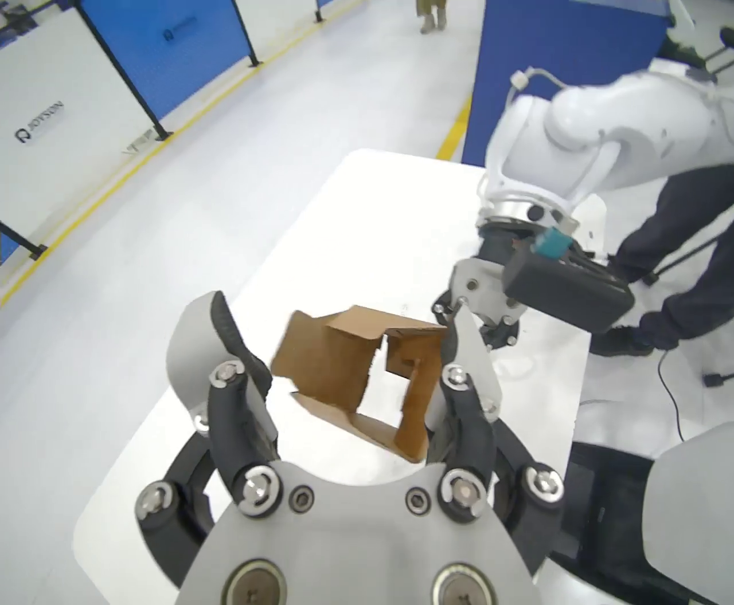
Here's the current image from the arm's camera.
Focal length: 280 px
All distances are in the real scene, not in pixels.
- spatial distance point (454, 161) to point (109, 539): 80.4 inches
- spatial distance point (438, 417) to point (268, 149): 94.1 inches
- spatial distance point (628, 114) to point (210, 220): 77.1 inches
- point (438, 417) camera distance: 3.6 inches
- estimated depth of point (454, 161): 65.3 inches
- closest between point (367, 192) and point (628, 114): Point (628, 114)
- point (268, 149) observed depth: 79.6 inches
